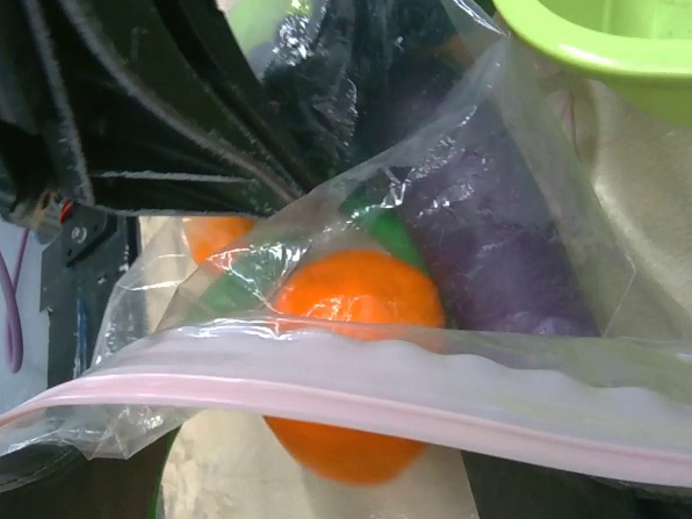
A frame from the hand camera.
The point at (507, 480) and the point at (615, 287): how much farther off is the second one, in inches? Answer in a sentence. Depth difference is 2.5 in.
